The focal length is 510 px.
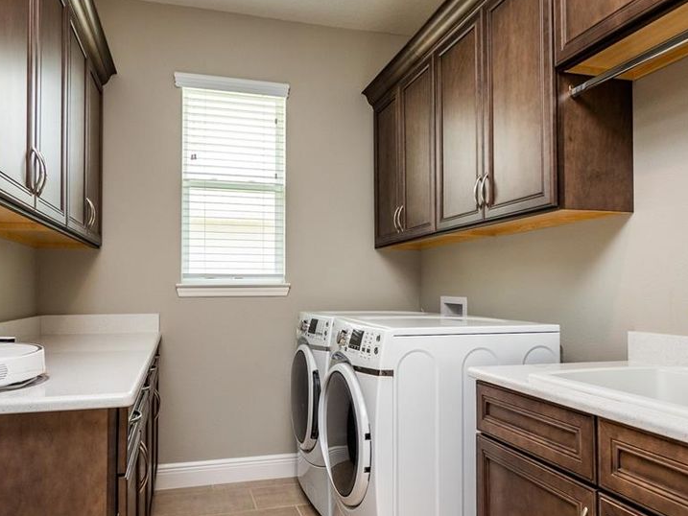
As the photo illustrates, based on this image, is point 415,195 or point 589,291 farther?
point 415,195

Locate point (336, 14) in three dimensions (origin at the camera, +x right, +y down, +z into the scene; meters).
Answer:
(-0.05, -1.54, 3.28)

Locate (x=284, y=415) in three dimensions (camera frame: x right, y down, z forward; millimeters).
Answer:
(-385, 1023, 3207)

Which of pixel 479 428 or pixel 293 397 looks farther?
pixel 293 397

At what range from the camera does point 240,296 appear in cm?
317

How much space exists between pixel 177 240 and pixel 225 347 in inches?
28.7

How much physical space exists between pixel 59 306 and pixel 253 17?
214cm

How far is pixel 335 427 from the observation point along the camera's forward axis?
222 cm

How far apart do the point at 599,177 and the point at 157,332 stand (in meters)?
2.44

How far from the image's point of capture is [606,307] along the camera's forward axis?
2024 millimetres

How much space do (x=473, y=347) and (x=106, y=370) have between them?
1320 millimetres

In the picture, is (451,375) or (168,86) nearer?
(451,375)

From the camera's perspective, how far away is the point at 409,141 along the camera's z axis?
9.66 feet

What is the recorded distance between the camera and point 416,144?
2.85m

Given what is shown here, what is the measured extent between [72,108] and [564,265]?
224 cm

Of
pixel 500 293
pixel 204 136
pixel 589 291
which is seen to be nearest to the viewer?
pixel 589 291

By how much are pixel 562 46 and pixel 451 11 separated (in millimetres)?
789

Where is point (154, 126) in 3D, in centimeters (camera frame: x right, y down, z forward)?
(-116, -80, 309)

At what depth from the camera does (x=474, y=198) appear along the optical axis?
2.28 m

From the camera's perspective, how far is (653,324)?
1.81m

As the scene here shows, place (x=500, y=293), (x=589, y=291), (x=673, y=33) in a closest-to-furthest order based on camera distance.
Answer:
(x=673, y=33) < (x=589, y=291) < (x=500, y=293)

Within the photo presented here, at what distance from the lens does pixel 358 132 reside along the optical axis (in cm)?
348

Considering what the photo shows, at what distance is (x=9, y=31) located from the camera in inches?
52.8
